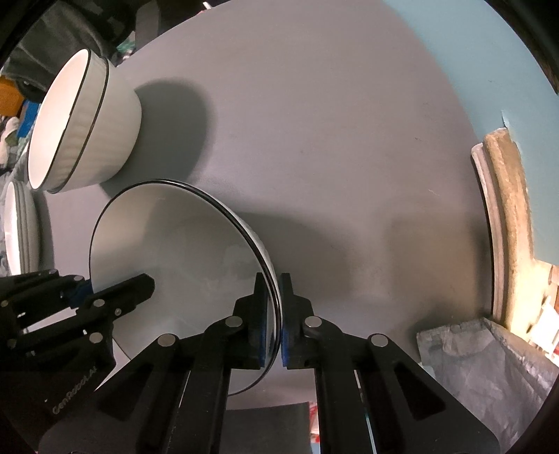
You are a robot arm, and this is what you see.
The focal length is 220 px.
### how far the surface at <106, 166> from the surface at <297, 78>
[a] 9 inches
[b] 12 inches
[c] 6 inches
[c]

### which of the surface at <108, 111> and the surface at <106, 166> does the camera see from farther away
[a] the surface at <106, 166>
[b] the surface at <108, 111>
[a]

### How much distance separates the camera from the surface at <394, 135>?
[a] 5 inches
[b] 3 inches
[a]

